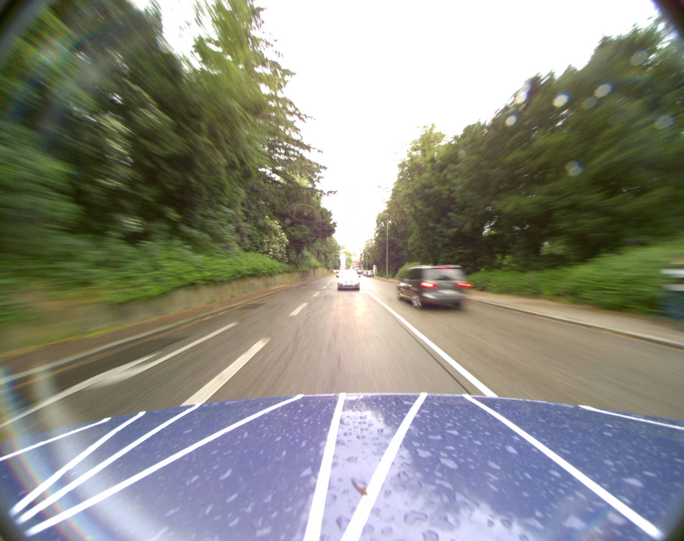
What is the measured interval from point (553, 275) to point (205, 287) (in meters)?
14.9

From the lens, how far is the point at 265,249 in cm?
2133

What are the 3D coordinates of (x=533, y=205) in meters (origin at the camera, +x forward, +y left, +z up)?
(9.49, -7.51, 2.66)

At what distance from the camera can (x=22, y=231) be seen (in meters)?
6.24

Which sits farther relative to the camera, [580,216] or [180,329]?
[580,216]

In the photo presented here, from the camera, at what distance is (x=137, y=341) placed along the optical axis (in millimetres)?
5845

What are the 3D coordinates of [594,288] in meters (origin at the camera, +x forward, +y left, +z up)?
(7.70, -8.06, -0.47)

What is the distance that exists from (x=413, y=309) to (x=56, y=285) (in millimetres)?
10260

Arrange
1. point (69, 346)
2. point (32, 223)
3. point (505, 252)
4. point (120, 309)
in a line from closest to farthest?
point (32, 223) < point (69, 346) < point (120, 309) < point (505, 252)

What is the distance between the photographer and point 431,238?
2073 centimetres

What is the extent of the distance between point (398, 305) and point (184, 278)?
8551 mm

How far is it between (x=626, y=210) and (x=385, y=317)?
8.30 meters

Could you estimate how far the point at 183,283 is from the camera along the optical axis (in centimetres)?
901

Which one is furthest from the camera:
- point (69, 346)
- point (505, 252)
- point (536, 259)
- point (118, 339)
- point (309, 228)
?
point (309, 228)

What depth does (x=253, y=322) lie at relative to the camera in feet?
26.3

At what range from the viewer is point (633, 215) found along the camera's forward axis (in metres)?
7.45

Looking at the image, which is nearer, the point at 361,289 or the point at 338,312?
the point at 338,312

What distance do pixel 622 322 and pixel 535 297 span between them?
4.12 meters

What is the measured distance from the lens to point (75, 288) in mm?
5837

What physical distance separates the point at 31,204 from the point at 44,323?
2.37m

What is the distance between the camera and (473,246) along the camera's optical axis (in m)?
16.4

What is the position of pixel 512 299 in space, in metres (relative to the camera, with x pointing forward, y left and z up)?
(11.19, -7.89, -1.22)

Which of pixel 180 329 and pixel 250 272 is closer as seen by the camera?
pixel 180 329
